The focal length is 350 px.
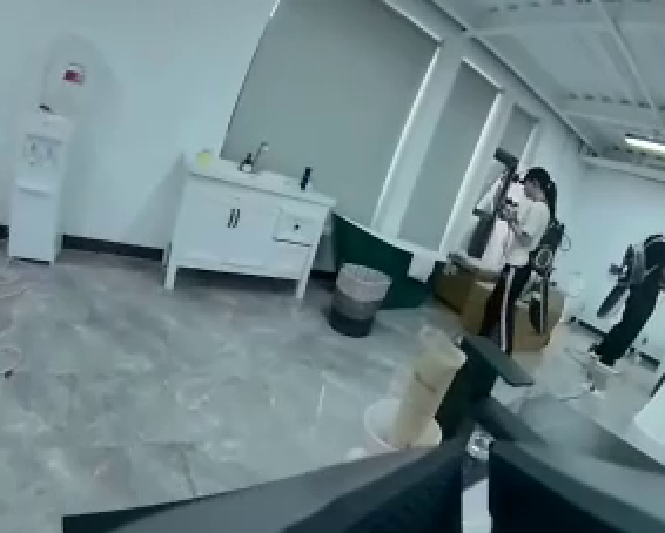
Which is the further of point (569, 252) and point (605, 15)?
point (569, 252)

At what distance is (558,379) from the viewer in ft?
8.20

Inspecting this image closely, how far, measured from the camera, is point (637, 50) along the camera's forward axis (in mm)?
1895

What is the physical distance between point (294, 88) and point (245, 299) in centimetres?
168.0

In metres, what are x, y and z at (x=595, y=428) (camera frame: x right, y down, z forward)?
(0.487, 0.334, 0.523)

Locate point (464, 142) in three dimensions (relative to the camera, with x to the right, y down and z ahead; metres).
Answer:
(1.375, -1.408, 3.614)

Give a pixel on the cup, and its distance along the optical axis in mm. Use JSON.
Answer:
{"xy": [417, 383], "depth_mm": 298}

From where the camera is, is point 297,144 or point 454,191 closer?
point 297,144

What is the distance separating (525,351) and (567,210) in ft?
8.67

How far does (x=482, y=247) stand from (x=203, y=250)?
11.591ft

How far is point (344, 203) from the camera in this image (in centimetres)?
339.5

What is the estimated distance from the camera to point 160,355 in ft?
5.82

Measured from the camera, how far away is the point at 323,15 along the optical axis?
2654 mm

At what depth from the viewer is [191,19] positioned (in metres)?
2.31

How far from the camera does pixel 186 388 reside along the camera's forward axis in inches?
63.21

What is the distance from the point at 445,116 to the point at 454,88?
0.32 metres

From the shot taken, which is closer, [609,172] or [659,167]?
[659,167]

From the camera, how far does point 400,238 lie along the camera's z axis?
12.295 feet
